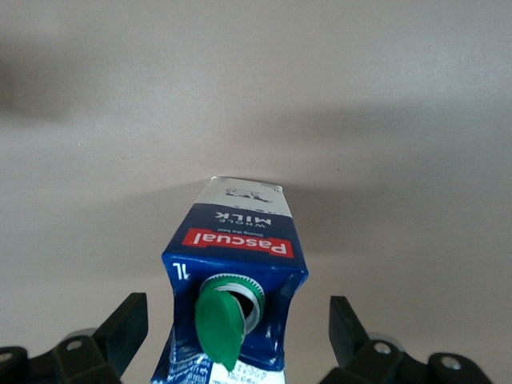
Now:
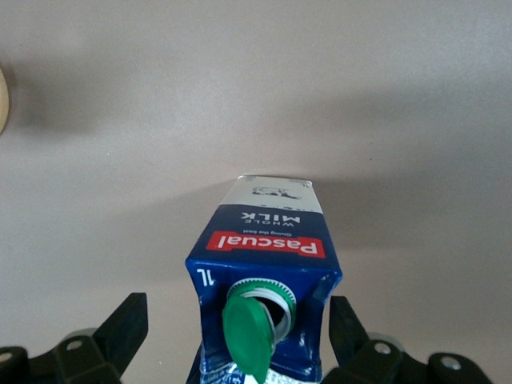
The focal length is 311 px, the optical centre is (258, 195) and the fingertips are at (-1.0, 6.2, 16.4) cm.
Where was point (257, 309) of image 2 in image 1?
[230, 302]
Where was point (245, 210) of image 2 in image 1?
[219, 209]
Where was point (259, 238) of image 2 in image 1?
[233, 236]
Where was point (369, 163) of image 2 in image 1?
[336, 173]
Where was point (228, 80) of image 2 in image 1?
[208, 82]
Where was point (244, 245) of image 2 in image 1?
[218, 242]
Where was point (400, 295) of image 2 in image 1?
[355, 297]
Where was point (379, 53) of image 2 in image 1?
[352, 71]
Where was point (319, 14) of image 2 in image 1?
[300, 30]
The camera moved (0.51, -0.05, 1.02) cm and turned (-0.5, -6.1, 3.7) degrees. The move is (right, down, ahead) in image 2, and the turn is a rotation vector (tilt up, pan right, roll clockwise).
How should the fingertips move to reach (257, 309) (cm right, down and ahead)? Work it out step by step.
Same point in image 1: (230, 302)
Lens distortion: small
Corrected for the turn = (230, 302) rotated by (0.5, 6.1, -3.7) degrees = (270, 299)
Disparity in x = 270 - 257 = 13 px
Pixels from centre = 270 - 258 = 12 px
Depth = (focal length × move right - pixels from centre × move ahead) / disparity = (311 × 0.51 - 12 × 1.02) / 13 = (158.61 - 12.24) / 13 = 146.37 / 13 = 11.3 cm
Right of the camera = (x - centre x) × depth / focal length = (257 - 258) × 11.3 / 311 = 0.0 cm
Down from the camera = (y - centre y) × depth / focal length = (309 - 195) × 11.3 / 311 = 4.1 cm
Offset = (right, down, depth) - fingertips = (0.0, 4.1, 11.3) - (-1.0, 6.2, 16.4) = (1.0, -2.1, -5.1) cm
Between the fingers? no
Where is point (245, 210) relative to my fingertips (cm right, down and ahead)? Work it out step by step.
Same point in image 1: (219, 209)
Lens distortion: small
Corrected for the turn = (219, 209) rotated by (0.5, 6.1, -3.7) degrees = (253, 208)
Disparity in x = 253 - 245 = 8 px, too small to triangulate
Estimated depth ≈ 20.5 cm
Right of the camera = (x - centre x) × depth / focal length = (245 - 258) × 20.5 / 311 = -0.9 cm
Down from the camera = (y - centre y) × depth / focal length = (210 - 195) × 20.5 / 311 = 1.0 cm
Offset = (right, down, depth) - fingertips = (-0.9, 1.0, 20.5) - (-1.0, 6.2, 16.4) = (0.1, -5.2, 4.1) cm
Between the fingers? no
